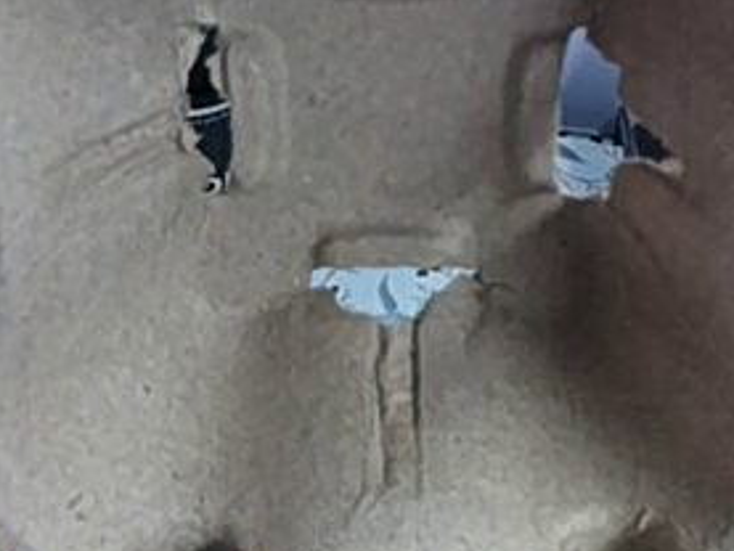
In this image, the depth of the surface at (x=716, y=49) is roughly 8.2 cm.
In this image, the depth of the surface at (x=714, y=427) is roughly 9.4 cm.
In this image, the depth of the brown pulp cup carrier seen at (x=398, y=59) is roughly 10.0 cm.
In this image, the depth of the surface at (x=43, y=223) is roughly 8.4 cm.
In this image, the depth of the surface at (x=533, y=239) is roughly 10.9 cm.
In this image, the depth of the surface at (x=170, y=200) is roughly 10.2 cm.
